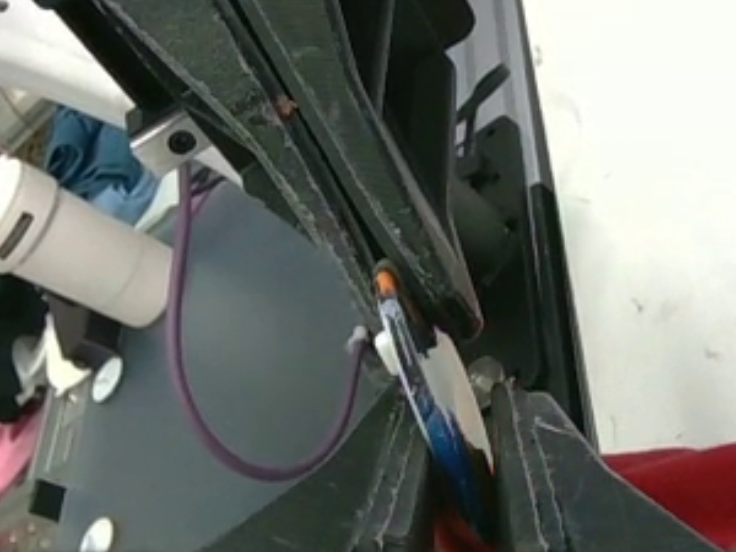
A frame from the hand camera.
<question>Q: distance between the surface at 15,361 and the surface at 668,388?
1. 88.8 cm
2. 195.0 cm</question>
<answer>1.</answer>
<question>Determine whether the surface at 327,499 is located at a distance greater than 7 cm from the camera.
1. Yes
2. No</question>
<answer>1.</answer>
<question>closer one? the surface at 668,388 / the surface at 298,128
1. the surface at 298,128
2. the surface at 668,388</question>
<answer>1.</answer>
